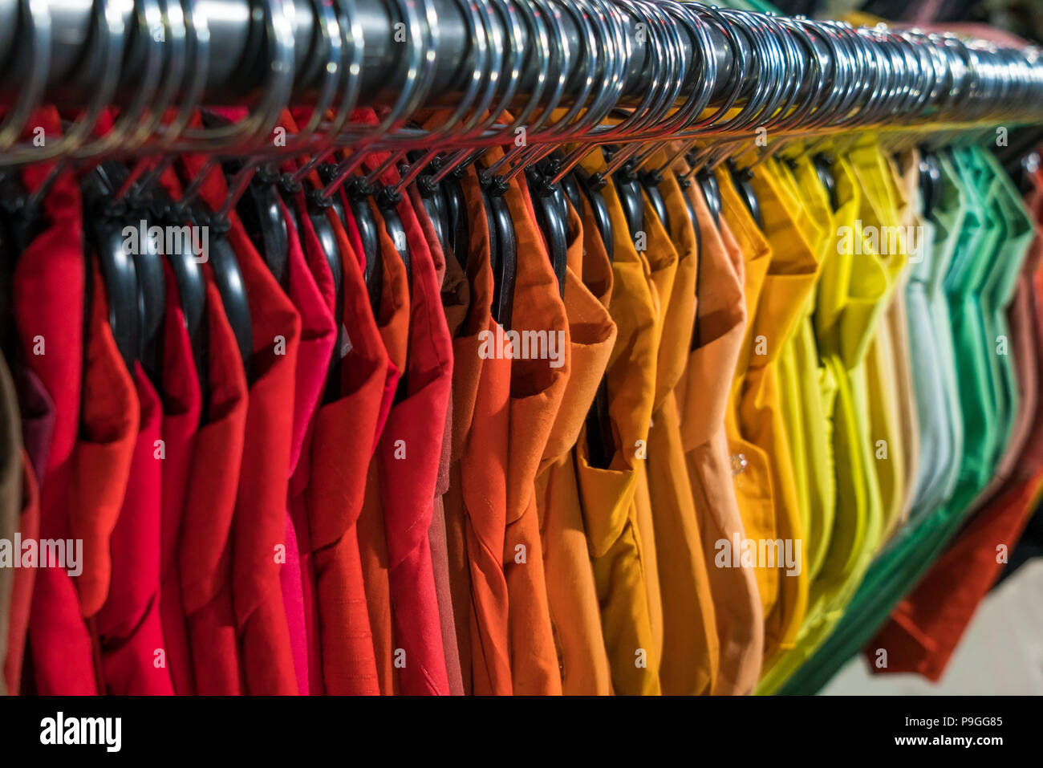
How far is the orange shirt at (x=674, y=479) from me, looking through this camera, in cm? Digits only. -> 88.6
